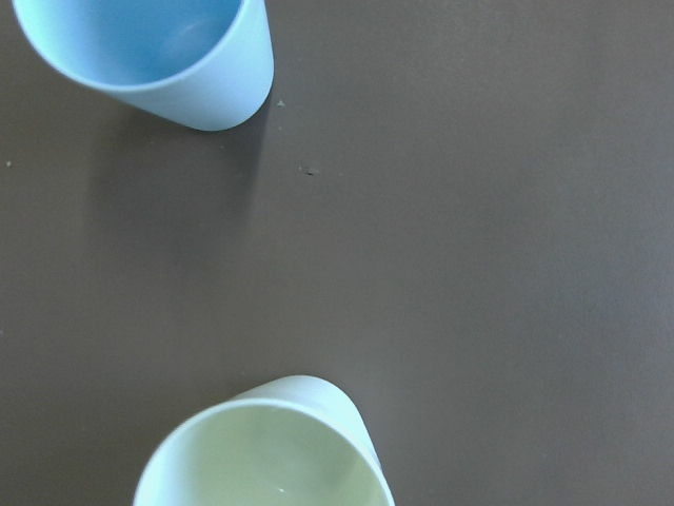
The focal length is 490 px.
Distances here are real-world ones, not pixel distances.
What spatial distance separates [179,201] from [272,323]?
0.235 feet

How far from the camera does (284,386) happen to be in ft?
0.656

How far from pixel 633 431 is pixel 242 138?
21.8 centimetres

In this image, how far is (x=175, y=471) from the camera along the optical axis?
17.5 cm

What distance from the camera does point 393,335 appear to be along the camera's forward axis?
0.220 meters

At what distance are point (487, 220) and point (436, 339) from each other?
0.058 m

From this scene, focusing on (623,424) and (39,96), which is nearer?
(623,424)

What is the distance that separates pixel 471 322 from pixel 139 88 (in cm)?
16.1

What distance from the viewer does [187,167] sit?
0.751 feet

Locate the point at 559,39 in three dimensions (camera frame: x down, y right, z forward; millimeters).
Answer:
(-96, 100, 220)

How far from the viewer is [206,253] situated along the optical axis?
227mm

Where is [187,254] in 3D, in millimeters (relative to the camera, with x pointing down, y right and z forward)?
(1, -70, 227)

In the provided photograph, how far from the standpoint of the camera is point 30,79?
236 millimetres

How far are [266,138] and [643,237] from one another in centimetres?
17.5

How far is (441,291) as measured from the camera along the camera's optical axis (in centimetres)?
21.9

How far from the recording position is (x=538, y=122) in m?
0.219

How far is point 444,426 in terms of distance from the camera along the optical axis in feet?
0.712

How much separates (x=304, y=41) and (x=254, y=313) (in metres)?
0.129

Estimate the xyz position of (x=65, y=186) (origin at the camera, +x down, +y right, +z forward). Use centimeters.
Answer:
(-3.1, -13.0, 23.3)

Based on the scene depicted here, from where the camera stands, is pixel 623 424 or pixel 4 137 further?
pixel 4 137
